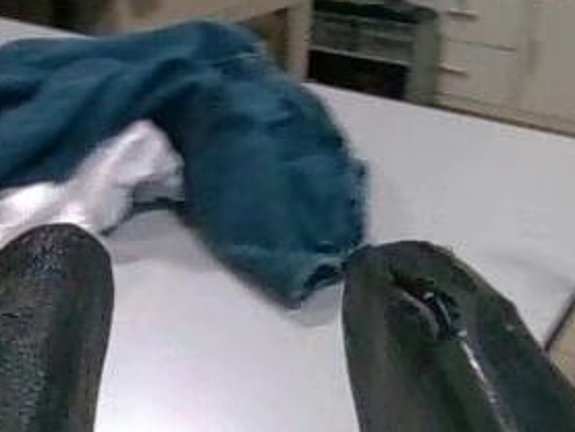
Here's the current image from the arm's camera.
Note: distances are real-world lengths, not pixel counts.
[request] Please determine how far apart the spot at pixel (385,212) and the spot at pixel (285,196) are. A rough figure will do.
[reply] 9 centimeters
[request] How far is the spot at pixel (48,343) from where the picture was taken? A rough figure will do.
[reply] 7 centimeters
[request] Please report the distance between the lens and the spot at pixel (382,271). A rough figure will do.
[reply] 9 centimeters
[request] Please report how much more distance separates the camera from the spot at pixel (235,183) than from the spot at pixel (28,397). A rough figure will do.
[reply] 35 centimeters
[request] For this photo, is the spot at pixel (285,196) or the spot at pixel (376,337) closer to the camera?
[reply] the spot at pixel (376,337)
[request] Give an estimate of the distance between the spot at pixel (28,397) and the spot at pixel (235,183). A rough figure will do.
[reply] 35 centimeters
